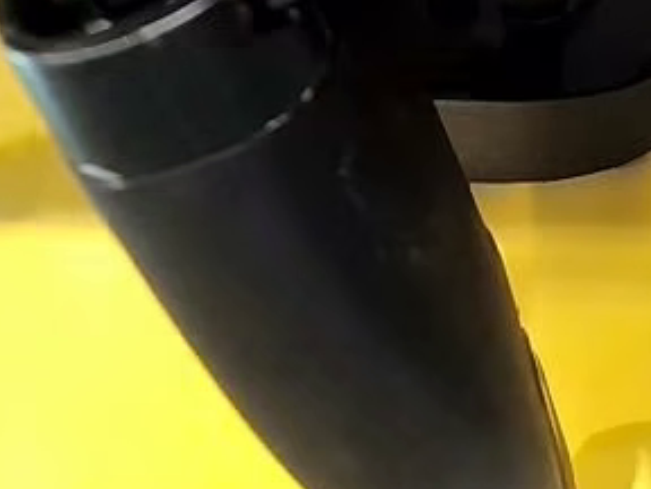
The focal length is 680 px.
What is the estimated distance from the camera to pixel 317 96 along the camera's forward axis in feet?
0.223

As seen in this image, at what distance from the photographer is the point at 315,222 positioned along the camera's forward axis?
0.237 feet

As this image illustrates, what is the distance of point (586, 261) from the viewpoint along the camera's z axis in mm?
159

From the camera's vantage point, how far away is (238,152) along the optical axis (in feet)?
0.222

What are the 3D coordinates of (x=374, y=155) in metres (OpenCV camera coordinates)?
(0.005, -0.010, 0.073)

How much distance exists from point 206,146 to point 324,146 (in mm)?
11

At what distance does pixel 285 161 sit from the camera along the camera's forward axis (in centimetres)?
6.9

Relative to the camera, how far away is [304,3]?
6.4 centimetres

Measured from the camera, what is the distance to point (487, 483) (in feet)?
0.268

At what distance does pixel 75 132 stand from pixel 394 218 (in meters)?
0.032

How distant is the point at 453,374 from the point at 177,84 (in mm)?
45

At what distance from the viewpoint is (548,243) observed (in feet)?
0.548

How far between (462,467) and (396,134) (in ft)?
0.130

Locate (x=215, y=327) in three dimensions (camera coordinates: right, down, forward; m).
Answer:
(-0.011, 0.009, 0.080)

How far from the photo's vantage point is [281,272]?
7.4 centimetres

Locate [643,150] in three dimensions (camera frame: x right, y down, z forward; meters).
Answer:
(0.084, -0.024, 0.166)
